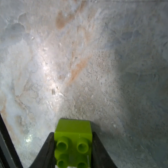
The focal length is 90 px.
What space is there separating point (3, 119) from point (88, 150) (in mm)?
102

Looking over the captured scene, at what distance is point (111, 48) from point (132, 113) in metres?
0.060

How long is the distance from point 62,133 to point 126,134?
0.066 m

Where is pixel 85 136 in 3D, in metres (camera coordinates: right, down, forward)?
(0.001, 0.039, 0.077)

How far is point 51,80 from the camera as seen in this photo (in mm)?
89

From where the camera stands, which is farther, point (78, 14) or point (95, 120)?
point (95, 120)

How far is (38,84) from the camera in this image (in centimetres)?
9.0

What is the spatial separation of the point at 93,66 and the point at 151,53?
4.8cm

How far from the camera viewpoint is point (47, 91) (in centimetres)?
9.1

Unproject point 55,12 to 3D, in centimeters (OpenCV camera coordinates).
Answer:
(-2.4, -5.7, 7.7)

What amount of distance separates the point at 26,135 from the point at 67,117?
55mm

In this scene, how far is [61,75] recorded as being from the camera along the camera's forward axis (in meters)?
0.088

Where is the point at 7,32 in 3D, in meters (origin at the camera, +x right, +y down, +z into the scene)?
(-0.072, -0.045, 0.079)

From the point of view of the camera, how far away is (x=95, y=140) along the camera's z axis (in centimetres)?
7.9

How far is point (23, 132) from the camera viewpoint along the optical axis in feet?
0.334

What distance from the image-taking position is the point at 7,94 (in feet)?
0.300

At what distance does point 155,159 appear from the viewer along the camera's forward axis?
0.109 metres

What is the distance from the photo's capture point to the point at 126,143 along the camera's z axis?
0.343 feet

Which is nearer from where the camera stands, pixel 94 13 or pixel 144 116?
pixel 94 13

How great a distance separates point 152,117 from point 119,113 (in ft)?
0.098
